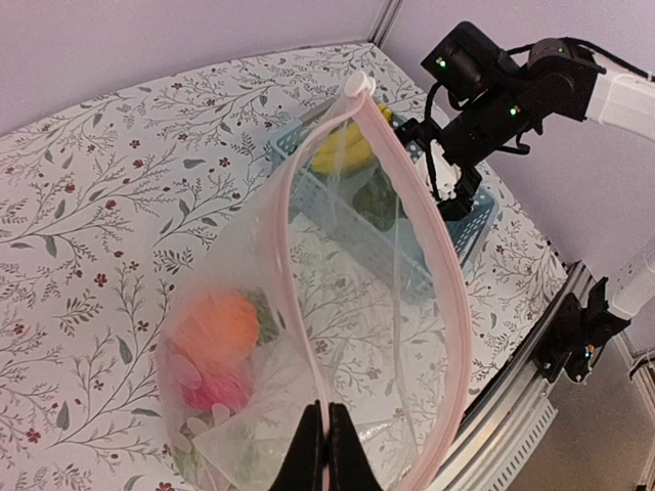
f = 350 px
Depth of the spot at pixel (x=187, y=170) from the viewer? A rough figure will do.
18 inches

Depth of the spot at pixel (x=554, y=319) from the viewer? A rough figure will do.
21 inches

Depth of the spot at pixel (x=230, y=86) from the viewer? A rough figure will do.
22 inches

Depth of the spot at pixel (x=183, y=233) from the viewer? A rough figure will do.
16 inches

